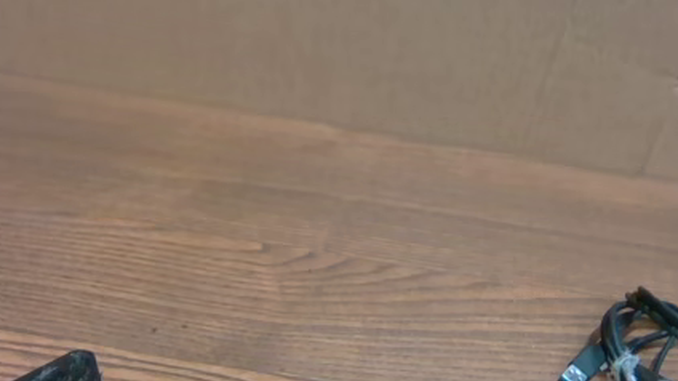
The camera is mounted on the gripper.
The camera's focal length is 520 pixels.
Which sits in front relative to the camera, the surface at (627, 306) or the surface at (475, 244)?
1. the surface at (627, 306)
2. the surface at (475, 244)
1
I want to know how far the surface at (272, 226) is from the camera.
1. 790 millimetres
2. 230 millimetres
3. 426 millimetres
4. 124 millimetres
3
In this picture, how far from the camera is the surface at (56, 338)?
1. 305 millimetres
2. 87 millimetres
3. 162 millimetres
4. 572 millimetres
1
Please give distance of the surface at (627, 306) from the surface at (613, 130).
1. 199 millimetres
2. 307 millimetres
2
